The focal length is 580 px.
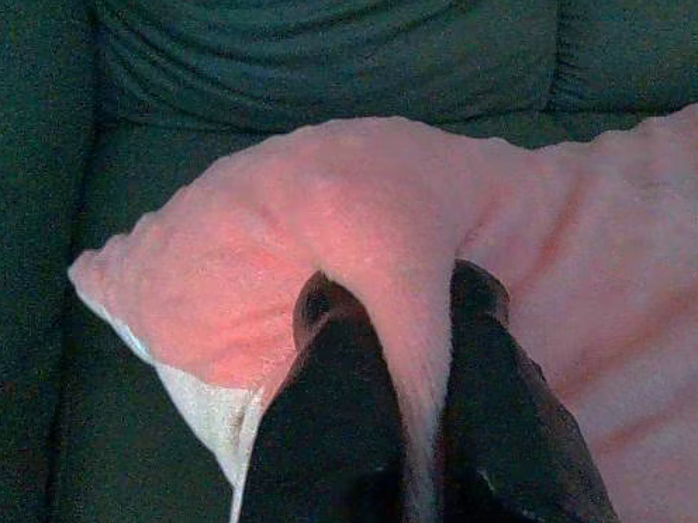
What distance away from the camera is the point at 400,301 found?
7.0 cm

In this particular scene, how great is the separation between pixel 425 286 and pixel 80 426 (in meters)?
0.307

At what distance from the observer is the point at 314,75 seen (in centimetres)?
52.9

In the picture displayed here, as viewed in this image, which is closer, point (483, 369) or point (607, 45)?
point (483, 369)

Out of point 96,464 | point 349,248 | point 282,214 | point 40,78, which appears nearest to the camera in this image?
point 349,248

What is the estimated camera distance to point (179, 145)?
516 mm

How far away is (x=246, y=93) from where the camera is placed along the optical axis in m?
0.522

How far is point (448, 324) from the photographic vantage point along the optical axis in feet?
0.225

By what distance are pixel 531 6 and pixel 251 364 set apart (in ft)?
1.962

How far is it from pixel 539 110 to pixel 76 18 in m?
0.482

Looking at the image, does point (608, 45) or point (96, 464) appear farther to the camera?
point (608, 45)

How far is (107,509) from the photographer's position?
29.5 cm

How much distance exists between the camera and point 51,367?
1.043ft

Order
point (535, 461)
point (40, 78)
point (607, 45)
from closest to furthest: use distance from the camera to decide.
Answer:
point (535, 461) → point (40, 78) → point (607, 45)

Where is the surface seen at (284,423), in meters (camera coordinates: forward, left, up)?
(0.060, 0.007, -0.017)

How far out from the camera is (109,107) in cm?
52.4

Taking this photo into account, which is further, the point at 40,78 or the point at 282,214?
the point at 40,78

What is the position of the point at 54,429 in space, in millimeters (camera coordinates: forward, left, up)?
(314, 162, -93)

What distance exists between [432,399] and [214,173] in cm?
10.4

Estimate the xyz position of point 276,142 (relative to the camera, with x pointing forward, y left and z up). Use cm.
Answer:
(14.2, 1.8, 2.9)

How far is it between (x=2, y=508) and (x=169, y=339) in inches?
7.18

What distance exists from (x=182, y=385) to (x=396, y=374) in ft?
0.260

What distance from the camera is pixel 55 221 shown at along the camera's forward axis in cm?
36.6
